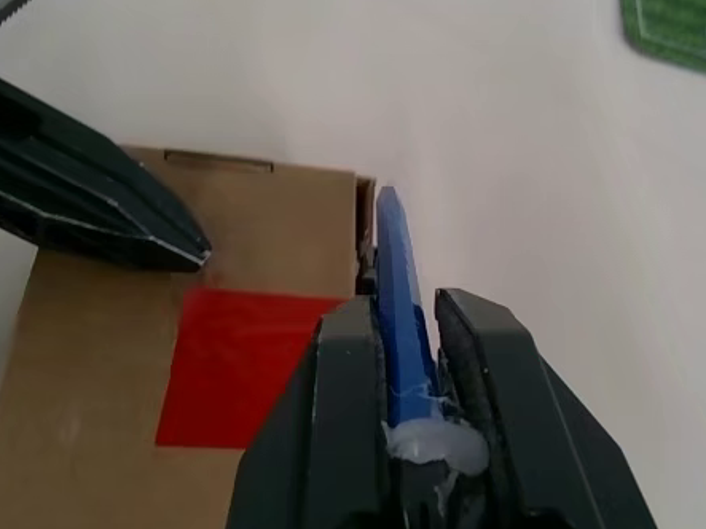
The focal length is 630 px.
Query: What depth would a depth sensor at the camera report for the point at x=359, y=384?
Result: 6.8cm
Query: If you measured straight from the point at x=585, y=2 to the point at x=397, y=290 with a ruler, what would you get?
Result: 36.3cm
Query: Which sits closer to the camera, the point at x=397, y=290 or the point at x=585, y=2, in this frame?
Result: the point at x=397, y=290
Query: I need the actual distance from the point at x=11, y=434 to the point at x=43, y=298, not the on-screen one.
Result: 3.6cm
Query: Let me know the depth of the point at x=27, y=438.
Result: 15.3cm
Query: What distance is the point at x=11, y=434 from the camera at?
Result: 15.3cm
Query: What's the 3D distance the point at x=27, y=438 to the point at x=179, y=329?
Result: 4.4cm
